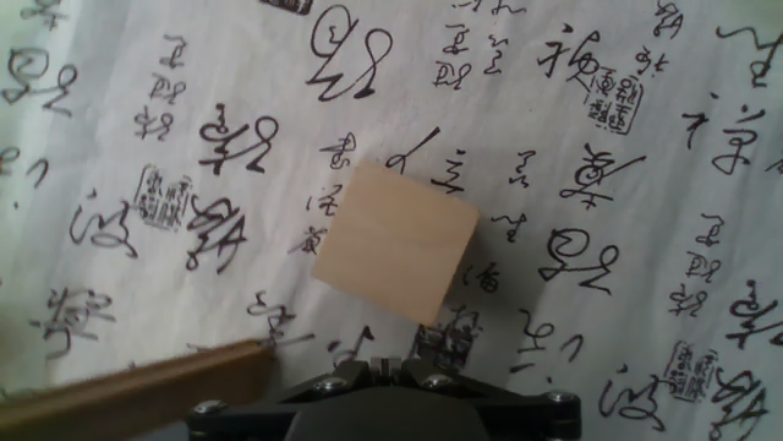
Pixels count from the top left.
The breadth of the block is about 6.1 centimetres.
The block has a depth from the camera of 25.0 centimetres.
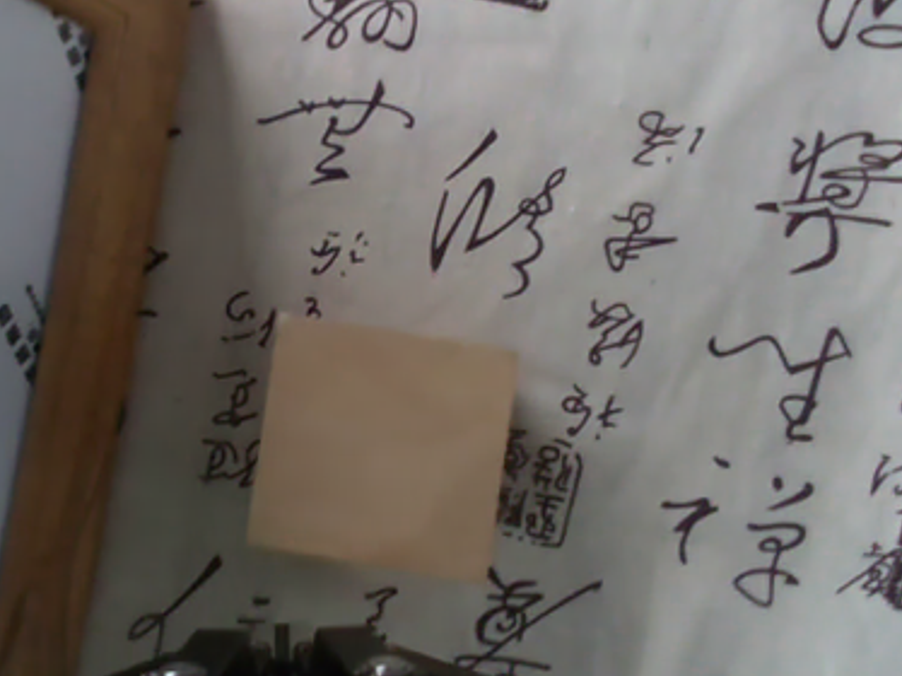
The breadth of the small tan wooden block is about 6.3 centimetres.
The small tan wooden block has a depth from the camera of 28.1 centimetres.
